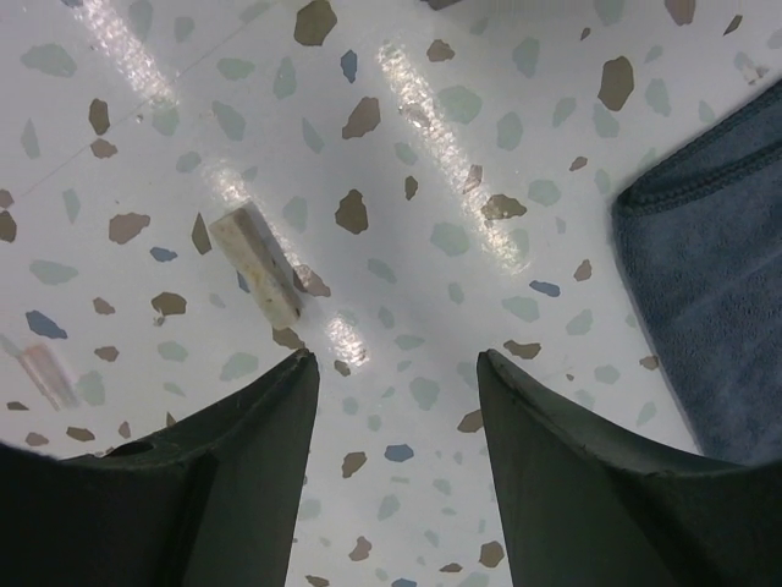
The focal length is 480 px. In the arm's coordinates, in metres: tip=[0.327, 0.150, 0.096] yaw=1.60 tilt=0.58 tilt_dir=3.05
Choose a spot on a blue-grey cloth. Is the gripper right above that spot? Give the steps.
Blue-grey cloth: at (699, 220)
Going straight down, the gripper lands at: (384, 285)
Gap right in the image ~ 0.144 m
Gap up in the image ~ 0.031 m
Image right, in the arm's axes = (cos(yaw), sin(yaw)) = (cos(1.60), sin(1.60)) = (-0.029, 1.000)
Image up, in the arm's axes = (-sin(yaw), cos(yaw)) = (-1.000, -0.029)
Move = gap right * image right + gap up * image up = 0.144 * (-0.029, 1.000) + 0.031 * (-1.000, -0.029) = (-0.035, 0.143) m
Goal = tip + move = (0.327, 0.150) + (-0.035, 0.143) = (0.292, 0.293) m
Length of the move = sqrt((-0.035)**2 + 0.143**2) = 0.147 m
Lined up (within 0.02 m)? 0.147 >= 0.02, so no
